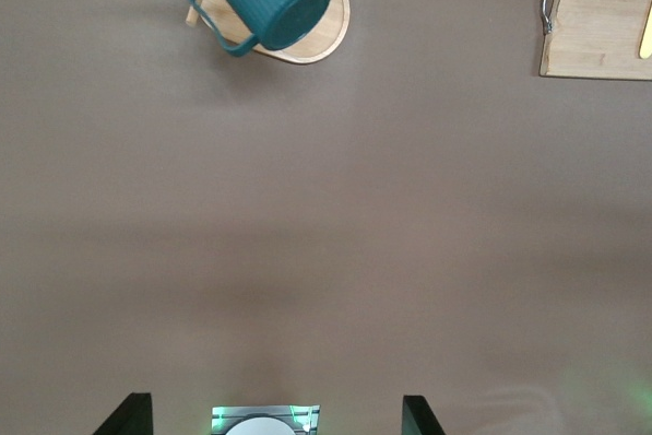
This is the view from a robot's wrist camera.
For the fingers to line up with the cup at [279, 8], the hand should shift 1.1 centimetres to the left.
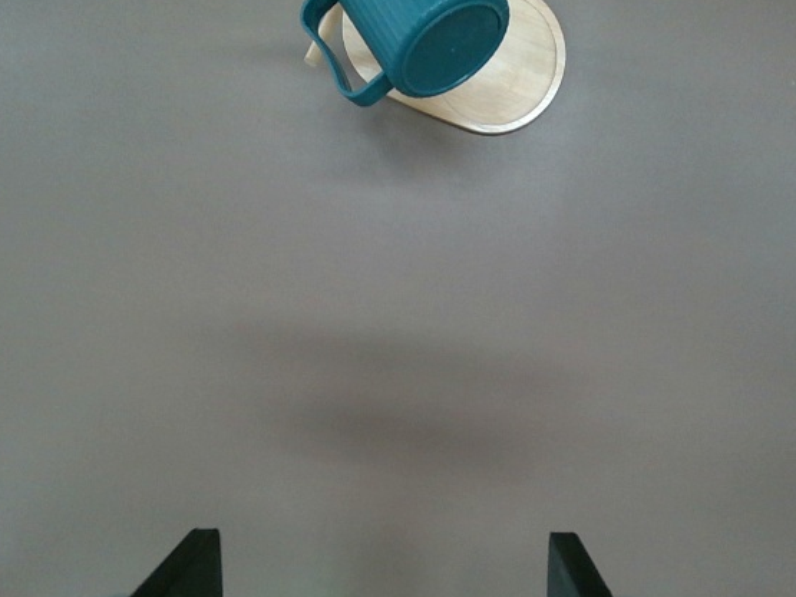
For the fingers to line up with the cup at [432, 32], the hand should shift 1.5 centimetres to the right.
